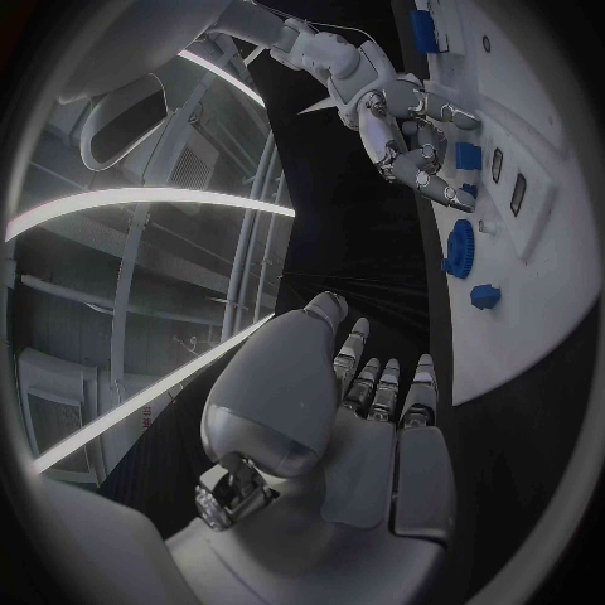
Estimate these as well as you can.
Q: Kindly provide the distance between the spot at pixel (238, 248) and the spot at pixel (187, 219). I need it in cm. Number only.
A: 78.7
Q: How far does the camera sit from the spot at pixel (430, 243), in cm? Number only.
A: 33.6
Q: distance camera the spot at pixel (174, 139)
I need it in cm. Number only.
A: 151.6
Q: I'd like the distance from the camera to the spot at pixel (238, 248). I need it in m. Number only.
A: 2.246
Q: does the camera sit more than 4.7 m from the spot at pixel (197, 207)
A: no
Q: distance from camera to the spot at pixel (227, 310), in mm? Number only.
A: 2133
